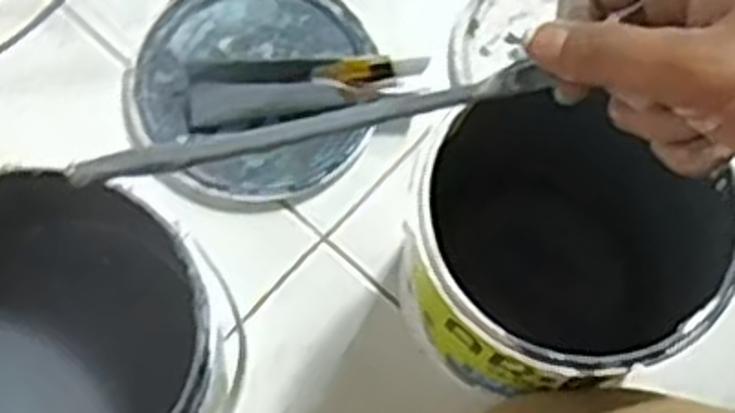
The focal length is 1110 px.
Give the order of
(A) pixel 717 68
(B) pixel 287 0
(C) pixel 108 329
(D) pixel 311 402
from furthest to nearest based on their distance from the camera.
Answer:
1. (B) pixel 287 0
2. (D) pixel 311 402
3. (C) pixel 108 329
4. (A) pixel 717 68

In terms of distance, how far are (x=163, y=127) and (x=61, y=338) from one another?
21.5cm

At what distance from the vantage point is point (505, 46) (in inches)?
33.18

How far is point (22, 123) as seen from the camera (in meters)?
0.814

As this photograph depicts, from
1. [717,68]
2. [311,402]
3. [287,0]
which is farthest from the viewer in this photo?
[287,0]

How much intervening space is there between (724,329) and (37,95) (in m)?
0.527

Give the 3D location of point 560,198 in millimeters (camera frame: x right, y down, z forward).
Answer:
(137, -6, 784)

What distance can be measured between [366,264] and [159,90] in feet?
0.660

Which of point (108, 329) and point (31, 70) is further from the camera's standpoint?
point (31, 70)

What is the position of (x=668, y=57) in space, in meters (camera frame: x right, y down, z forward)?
(0.105, -0.052, 0.387)

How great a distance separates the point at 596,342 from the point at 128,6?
43.5 centimetres

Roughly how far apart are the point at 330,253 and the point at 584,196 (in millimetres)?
185

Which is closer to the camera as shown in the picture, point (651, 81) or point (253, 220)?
point (651, 81)

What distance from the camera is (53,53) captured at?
0.843 metres

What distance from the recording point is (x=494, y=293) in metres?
0.793

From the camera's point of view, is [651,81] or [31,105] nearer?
[651,81]

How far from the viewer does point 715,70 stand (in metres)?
0.379

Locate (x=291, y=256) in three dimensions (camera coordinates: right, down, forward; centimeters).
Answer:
(-5.4, 3.6, 78.7)

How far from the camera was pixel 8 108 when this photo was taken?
2.688ft

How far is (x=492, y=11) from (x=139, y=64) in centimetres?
27.0

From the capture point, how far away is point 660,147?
45.0cm

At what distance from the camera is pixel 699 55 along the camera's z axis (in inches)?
15.05

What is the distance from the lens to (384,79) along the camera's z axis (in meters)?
0.811
